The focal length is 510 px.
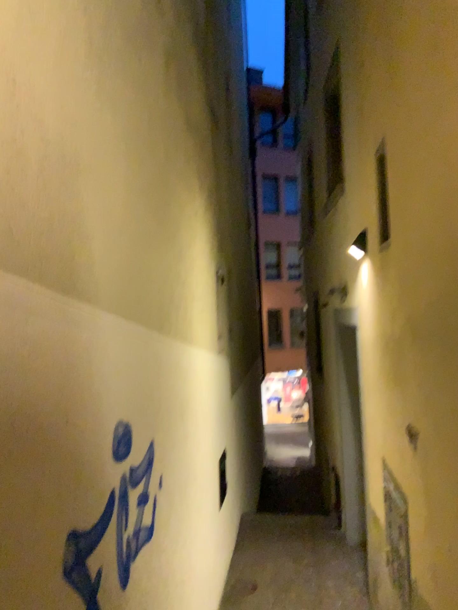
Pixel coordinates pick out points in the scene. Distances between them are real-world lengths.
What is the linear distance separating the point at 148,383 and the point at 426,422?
1345mm

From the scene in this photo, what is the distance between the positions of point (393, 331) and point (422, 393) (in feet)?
2.90

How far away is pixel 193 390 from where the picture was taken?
3.73m

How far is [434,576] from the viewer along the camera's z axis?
7.21 feet

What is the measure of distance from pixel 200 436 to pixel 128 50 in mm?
2788

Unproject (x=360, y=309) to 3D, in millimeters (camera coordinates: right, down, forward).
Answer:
(1113, 96, 4289)

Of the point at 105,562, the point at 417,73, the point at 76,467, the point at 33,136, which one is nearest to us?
the point at 33,136

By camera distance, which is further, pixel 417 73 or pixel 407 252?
pixel 407 252

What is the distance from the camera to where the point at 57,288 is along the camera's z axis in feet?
5.12

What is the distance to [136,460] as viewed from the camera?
226 centimetres

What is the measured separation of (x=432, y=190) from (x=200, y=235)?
2.23 m

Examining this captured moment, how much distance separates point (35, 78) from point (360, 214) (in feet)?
11.1

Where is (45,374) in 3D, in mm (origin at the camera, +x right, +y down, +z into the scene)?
(-519, 216, 1449)

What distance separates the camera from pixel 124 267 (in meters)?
2.21

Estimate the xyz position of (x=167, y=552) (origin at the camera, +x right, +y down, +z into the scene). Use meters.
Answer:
(-0.35, 1.45, 2.89)

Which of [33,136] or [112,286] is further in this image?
[112,286]

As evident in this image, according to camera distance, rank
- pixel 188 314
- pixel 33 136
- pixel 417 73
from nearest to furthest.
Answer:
pixel 33 136
pixel 417 73
pixel 188 314

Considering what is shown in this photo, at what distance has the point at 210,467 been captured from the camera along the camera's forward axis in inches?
172

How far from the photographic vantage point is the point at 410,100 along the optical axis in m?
2.45

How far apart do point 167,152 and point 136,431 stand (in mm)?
1693

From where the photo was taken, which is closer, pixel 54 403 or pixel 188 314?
pixel 54 403

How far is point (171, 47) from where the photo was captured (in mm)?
3367

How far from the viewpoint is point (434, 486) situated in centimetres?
227
